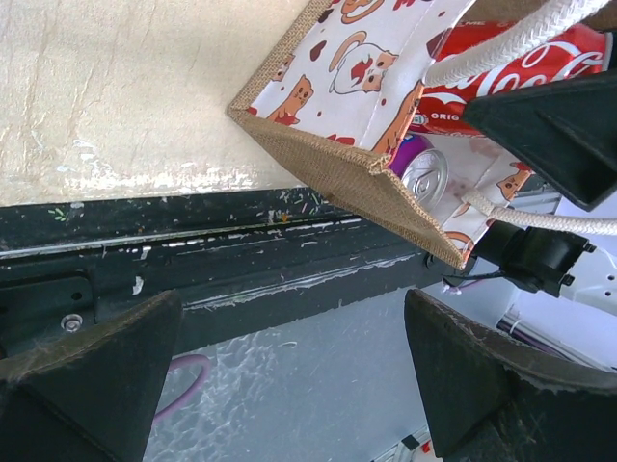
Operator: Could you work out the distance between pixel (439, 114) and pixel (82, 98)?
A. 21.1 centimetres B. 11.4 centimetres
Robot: A.
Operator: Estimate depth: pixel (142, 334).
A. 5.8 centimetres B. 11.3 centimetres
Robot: B.
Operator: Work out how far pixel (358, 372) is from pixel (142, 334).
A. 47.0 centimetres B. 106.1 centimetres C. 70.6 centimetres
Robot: A.
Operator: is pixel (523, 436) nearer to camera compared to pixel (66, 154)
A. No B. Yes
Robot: B.
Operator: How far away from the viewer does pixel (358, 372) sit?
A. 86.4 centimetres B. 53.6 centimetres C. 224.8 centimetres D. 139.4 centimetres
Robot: B.
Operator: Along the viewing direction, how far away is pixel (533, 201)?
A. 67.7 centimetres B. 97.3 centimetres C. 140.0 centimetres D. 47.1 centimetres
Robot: A.
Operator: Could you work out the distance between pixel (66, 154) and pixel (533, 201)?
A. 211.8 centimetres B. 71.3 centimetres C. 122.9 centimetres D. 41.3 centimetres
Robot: B.
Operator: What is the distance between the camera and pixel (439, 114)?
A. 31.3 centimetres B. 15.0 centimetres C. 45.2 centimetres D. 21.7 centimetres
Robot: D.
